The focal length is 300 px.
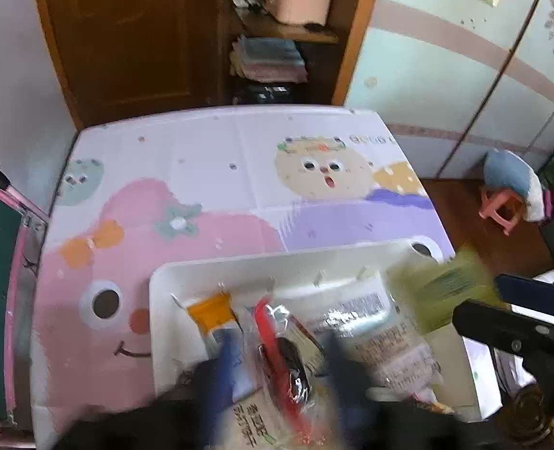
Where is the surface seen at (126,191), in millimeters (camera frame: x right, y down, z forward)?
(-241, -59, 430)

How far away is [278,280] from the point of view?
34.0 cm

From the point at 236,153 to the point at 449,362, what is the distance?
446 mm

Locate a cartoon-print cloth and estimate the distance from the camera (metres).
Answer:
(206, 179), 0.457 metres

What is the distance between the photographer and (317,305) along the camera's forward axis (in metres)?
0.332

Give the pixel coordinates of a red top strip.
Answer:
[273, 337]

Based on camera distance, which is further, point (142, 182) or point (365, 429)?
point (142, 182)

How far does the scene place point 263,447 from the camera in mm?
208

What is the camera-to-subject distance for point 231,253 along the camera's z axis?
387 millimetres

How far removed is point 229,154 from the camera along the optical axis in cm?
49.4

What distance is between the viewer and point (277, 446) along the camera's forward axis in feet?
0.682

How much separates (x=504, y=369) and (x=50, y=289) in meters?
0.924

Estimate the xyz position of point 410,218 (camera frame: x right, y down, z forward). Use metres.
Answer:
(0.222, -0.016, 0.458)

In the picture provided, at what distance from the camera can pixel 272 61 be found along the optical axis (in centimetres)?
112.1

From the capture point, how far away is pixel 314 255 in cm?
31.6

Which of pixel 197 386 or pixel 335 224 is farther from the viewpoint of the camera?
pixel 335 224

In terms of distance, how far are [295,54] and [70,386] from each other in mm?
1376

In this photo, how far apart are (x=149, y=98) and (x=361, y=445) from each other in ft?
5.557

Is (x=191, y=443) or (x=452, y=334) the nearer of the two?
(x=191, y=443)
